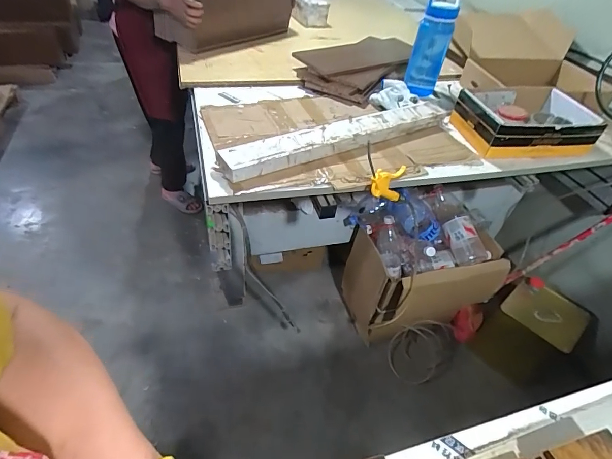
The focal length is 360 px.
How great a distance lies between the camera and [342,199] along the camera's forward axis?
1.339 metres

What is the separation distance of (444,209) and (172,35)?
129.1 centimetres

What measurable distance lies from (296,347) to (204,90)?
3.381 ft

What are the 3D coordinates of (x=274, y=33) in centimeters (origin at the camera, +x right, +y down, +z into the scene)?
(-13.9, -84.5, 156.5)

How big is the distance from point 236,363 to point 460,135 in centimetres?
113.5

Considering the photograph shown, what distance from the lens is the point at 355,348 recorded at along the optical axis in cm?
150.9

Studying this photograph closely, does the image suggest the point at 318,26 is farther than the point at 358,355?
Yes

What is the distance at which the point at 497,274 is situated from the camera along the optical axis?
4.242 feet

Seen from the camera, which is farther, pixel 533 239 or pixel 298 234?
pixel 533 239

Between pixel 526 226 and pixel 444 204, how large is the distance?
21.19 inches

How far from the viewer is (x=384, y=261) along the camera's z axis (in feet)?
4.492

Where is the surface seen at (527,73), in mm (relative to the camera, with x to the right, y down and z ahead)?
(784, -555, 1343)

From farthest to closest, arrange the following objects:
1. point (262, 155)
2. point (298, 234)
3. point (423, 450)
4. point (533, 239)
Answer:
1. point (533, 239)
2. point (298, 234)
3. point (262, 155)
4. point (423, 450)

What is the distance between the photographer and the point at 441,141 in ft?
3.427

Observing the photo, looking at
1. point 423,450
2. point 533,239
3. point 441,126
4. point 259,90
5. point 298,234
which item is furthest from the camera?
point 533,239

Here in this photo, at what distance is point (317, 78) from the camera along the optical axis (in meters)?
1.146

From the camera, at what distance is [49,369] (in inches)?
10.27

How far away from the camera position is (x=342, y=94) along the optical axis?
3.738ft

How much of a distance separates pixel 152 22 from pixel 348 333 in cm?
155.9

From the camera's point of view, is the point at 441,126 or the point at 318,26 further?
the point at 318,26

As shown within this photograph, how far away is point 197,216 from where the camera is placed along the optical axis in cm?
205.7

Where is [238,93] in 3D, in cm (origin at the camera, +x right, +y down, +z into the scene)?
(-22.6, -45.5, 120.7)

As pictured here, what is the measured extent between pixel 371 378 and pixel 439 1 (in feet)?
4.255
